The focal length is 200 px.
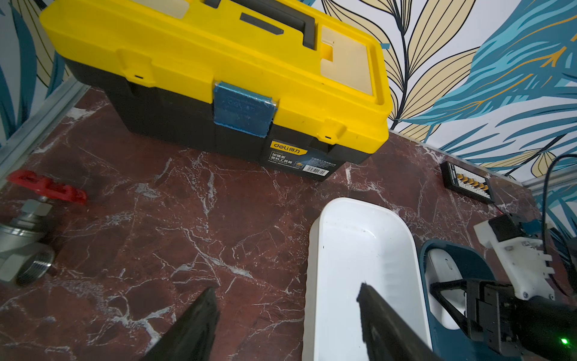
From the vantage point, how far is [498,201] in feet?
1.80

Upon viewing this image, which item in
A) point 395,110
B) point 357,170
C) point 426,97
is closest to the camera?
point 357,170

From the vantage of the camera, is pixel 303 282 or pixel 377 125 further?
pixel 303 282

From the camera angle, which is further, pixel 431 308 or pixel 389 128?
pixel 389 128

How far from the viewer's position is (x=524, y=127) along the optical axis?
49.7cm

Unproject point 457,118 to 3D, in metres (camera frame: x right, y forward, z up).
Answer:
(0.421, 0.498, 0.143)

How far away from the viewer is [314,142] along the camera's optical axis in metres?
0.28

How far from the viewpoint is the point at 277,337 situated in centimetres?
26.5

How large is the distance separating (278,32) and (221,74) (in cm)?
8.5

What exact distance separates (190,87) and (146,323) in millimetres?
251

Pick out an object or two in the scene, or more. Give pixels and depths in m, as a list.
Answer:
- toolbox (218, 62): 0.191 m

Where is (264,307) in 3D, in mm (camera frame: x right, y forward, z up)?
(-31, 275, -162)

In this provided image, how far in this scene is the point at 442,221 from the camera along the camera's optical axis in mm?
450

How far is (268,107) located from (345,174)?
0.25m

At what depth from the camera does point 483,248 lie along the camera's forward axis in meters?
0.46

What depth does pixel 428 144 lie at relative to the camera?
1.896ft

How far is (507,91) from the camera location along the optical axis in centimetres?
43.0

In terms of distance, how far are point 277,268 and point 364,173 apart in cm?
26.3
